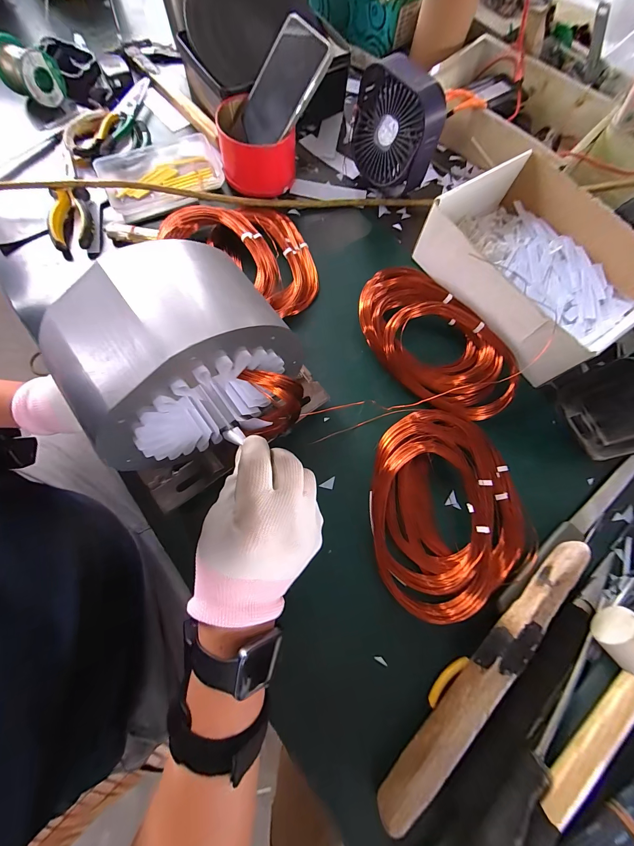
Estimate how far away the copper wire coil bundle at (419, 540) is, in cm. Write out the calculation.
Edge pixels: (446, 412), (446, 625)
Actual size ≈ 21.7 cm
Size in the image = 625 - 412 = 213 px
Focal length ≈ 310 px
Depth = focal length * actual size / size in the image = 310 * 21.7 / 213 = 31.6 cm
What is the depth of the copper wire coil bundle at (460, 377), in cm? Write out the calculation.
Edge pixels: (363, 287), (507, 406)
Actual size ≈ 21.9 cm
Size in the image = sqrt((507 - 363)^2 + (406 - 287)^2) = 187 px
Depth = focal length * actual size / size in the image = 310 * 21.9 / 187 = 36.3 cm
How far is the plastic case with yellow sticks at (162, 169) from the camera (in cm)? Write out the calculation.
Edge pixels: (107, 192), (221, 163)
Actual size ≈ 16.7 cm
Size in the image = sqrt((221 - 107)^2 + (192 - 163)^2) = 118 px
Depth = focal length * actual size / size in the image = 310 * 16.7 / 118 = 43.9 cm
